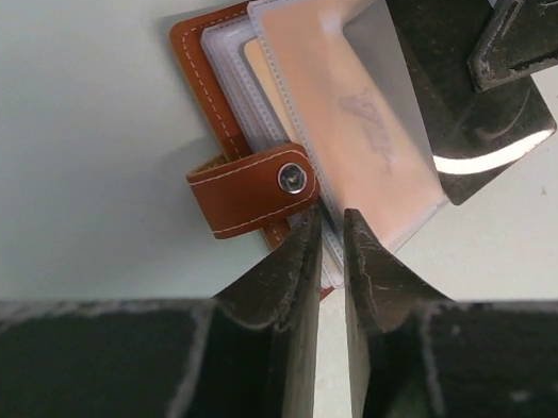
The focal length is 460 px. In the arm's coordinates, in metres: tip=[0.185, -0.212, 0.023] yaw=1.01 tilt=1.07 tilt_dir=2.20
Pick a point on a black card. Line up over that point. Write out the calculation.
Black card: at (486, 126)
Going straight down, the gripper lands at: (305, 217)
Gap right in the picture: about 0.066 m
Gap up in the picture: about 0.034 m
Picture right, in the arm's axes = (cos(yaw), sin(yaw)) = (cos(1.01), sin(1.01)) = (0.532, 0.847)
Picture up, in the arm's axes = (-sin(yaw), cos(yaw)) = (-0.847, 0.532)
Move = gap right * picture right + gap up * picture up = 0.066 * (0.532, 0.847) + 0.034 * (-0.847, 0.532) = (0.006, 0.074) m
Target = tip + move = (0.185, -0.212) + (0.006, 0.074) = (0.191, -0.138) m
Distance to move = sqrt(0.006^2 + 0.074^2) = 0.074 m
Lined up to begin with (within 0.02 m)? 0.074 >= 0.02, so no
